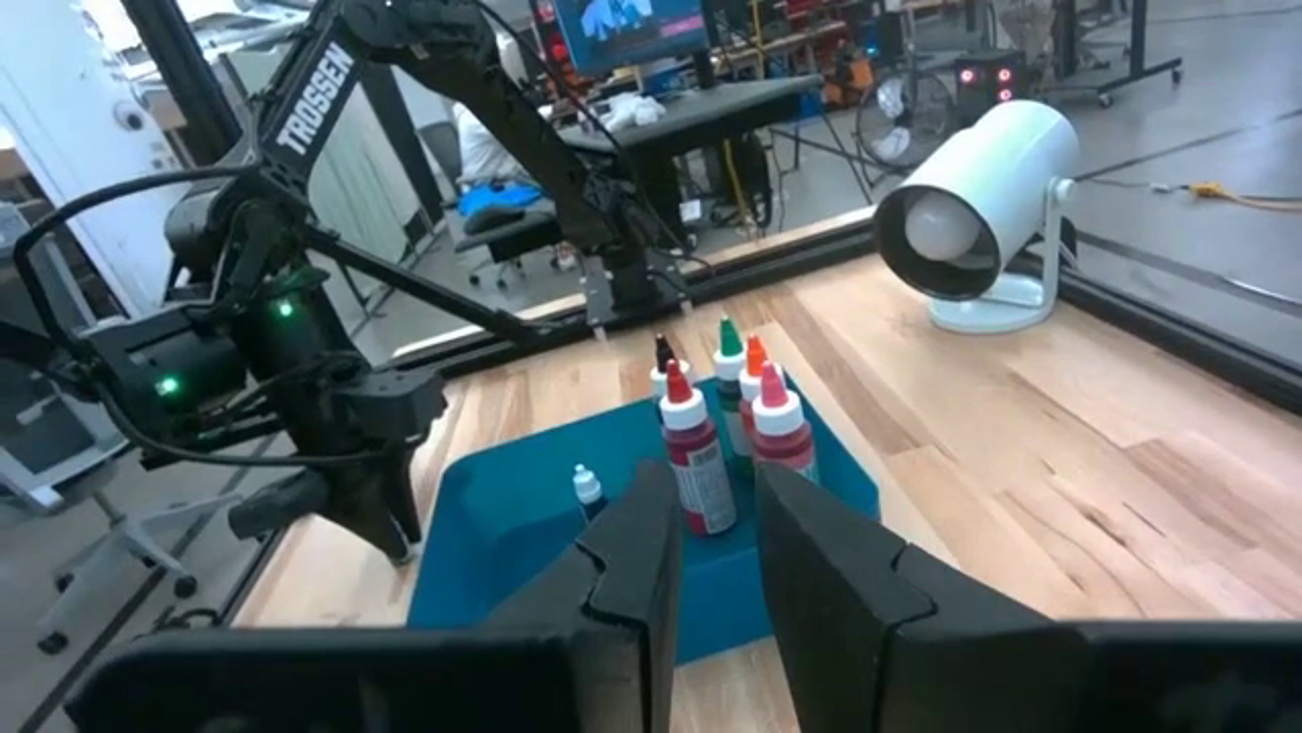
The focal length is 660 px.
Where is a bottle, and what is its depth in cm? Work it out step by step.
Position in the image: (688, 426)
Edges: (670, 453), (719, 440)
Size in the image = √((719 − 670)² + (453 − 440)²) = 51 px
Real size ≈ 3.1 cm
Distance from the camera = focal length × real size / size in the image = 660 × 3.1 / 51 = 40.1 cm
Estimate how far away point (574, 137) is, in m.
0.723
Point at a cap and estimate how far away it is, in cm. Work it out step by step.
Position in the image: (780, 416)
Edges: (772, 362), (781, 435)
Size in the image = √((781 − 772)² + (435 − 362)²) = 74 px
Real size ≈ 4.1 cm
Distance from the camera = focal length × real size / size in the image = 660 × 4.1 / 74 = 36.6 cm
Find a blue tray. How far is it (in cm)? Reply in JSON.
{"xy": [509, 520], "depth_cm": 49.9}
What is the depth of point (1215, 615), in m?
0.300
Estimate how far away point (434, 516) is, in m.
0.423
